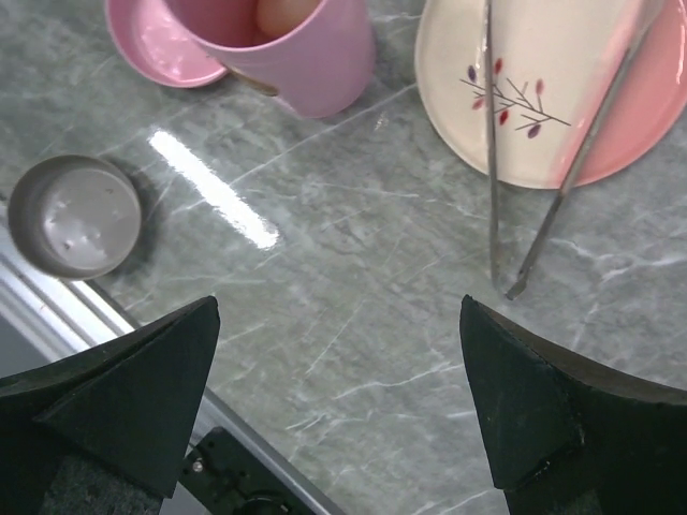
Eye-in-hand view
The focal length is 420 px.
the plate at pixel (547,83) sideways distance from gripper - 6.2in to the right
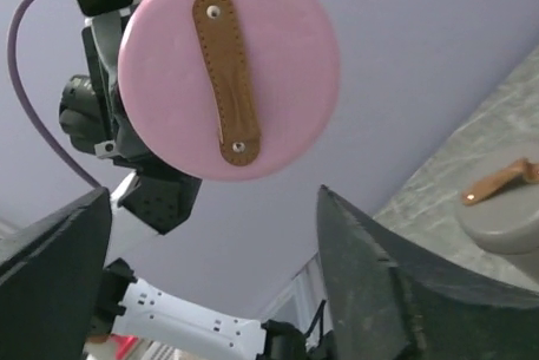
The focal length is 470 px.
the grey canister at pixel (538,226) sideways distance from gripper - 9.7in to the right
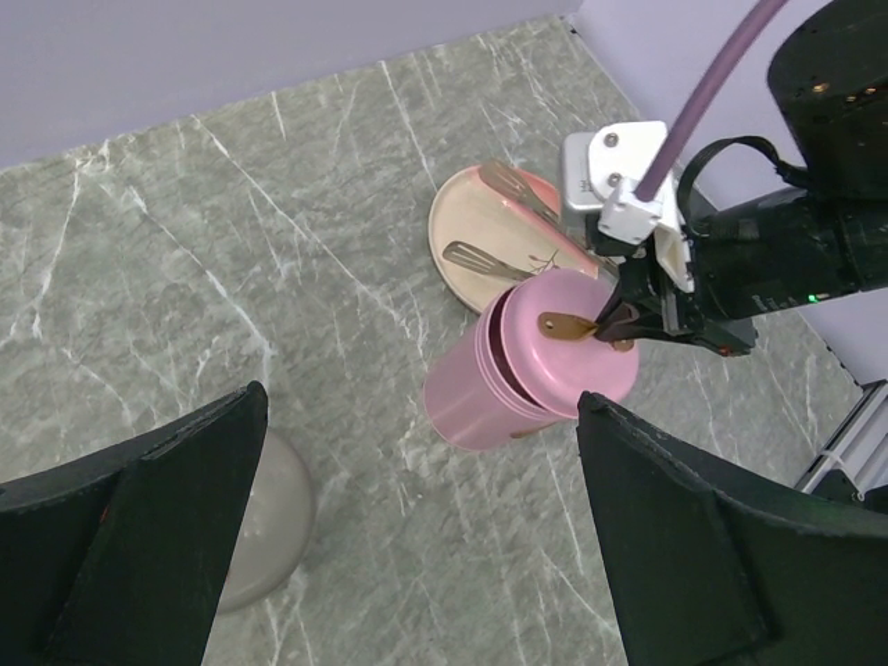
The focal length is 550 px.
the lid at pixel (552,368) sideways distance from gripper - 3.0in to the right
